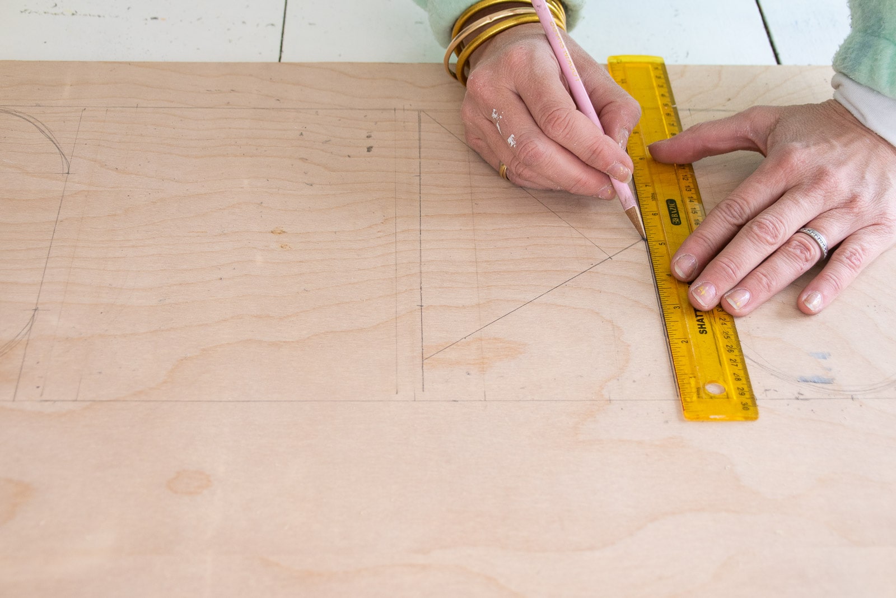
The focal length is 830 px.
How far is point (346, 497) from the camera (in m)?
0.439
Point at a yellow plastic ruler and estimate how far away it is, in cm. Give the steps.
Position in the image: (667, 233)
Edge pixels: (631, 55), (721, 418)
Size in pixels = √((721 - 631)² + (418 - 55)²) = 374 px
Actual size ≈ 23.5 cm
Depth = focal length × actual size / size in pixels = 830 × 23.5 / 374 = 52.2 cm
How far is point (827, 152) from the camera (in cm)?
51.4
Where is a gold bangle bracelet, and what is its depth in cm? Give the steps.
Position in the image: (477, 27)
Edge pixels: (443, 61), (533, 8)
Size in pixels = √((533 - 443)² + (61 - 8)²) = 104 px
Actual size ≈ 7.1 cm
Depth = focal length × actual size / size in pixels = 830 × 7.1 / 104 = 56.7 cm
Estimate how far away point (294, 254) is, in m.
0.513
